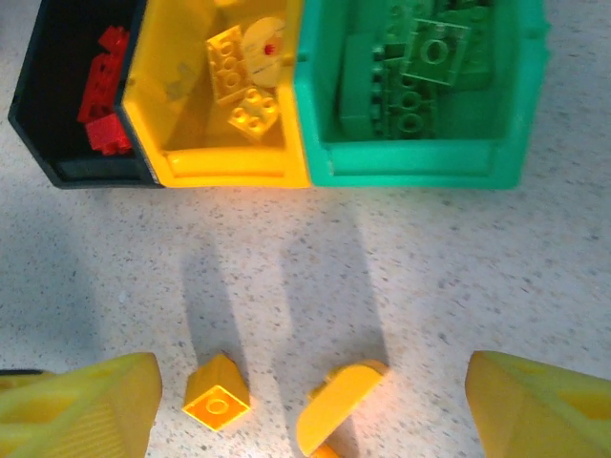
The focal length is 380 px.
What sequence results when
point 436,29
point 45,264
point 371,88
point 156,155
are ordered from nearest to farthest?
point 436,29 < point 371,88 < point 156,155 < point 45,264

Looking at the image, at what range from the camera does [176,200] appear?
317 mm

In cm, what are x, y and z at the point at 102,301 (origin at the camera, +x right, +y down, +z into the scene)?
(-17.6, 5.9, 32.0)

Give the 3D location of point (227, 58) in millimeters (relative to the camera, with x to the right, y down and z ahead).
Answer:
(-63, -139, 297)

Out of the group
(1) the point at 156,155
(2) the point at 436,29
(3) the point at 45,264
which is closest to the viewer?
(2) the point at 436,29

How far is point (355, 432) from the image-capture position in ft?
0.756

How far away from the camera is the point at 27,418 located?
0.069 meters

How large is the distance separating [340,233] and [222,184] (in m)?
0.091

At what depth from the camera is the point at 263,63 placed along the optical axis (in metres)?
0.272

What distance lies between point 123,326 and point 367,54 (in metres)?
0.280

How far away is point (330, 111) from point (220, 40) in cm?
13.9

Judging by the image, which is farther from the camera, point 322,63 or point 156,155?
point 156,155

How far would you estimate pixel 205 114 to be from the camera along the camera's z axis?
12.36 inches

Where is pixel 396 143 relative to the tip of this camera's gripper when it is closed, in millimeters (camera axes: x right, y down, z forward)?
(50, -86, 120)

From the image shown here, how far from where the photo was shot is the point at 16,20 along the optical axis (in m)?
0.464

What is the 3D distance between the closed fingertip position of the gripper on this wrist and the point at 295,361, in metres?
0.169

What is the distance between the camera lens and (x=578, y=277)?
0.686 feet

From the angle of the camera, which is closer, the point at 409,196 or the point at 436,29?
the point at 436,29

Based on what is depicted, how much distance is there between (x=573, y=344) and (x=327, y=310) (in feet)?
0.464

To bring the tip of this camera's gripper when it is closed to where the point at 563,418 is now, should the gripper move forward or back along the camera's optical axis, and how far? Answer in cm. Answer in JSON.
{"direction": "back", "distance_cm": 3.3}

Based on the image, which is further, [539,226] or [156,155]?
[156,155]

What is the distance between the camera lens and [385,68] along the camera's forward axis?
0.810 feet

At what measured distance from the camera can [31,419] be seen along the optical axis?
0.070 m

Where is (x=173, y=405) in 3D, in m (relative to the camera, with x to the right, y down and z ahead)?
(-0.100, 0.129, 0.276)

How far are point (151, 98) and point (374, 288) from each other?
201 millimetres

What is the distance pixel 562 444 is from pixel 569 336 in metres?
0.179

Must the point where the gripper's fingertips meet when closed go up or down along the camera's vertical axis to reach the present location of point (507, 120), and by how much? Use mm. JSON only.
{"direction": "up", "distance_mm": 92}
